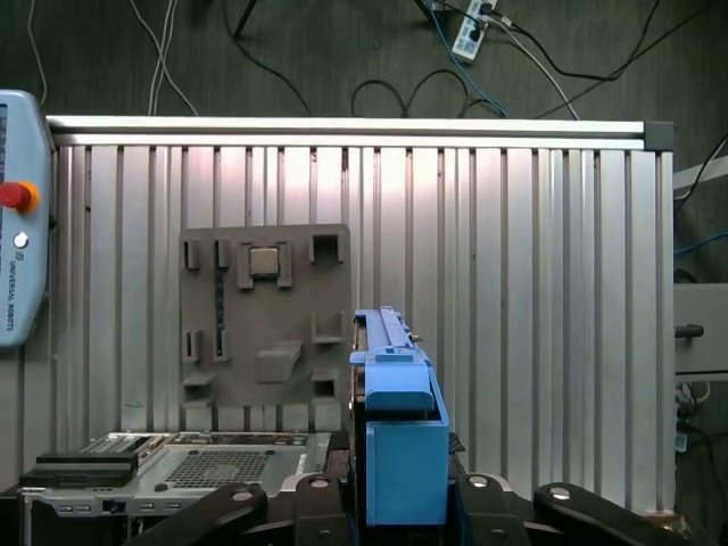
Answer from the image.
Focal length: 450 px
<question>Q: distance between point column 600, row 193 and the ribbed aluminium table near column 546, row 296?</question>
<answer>About 0.148 m.</answer>
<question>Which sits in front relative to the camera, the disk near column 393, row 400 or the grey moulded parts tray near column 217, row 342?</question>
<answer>The disk.</answer>
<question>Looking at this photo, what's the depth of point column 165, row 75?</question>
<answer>About 1.402 m.</answer>
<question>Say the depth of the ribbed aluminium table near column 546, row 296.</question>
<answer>About 0.566 m.</answer>
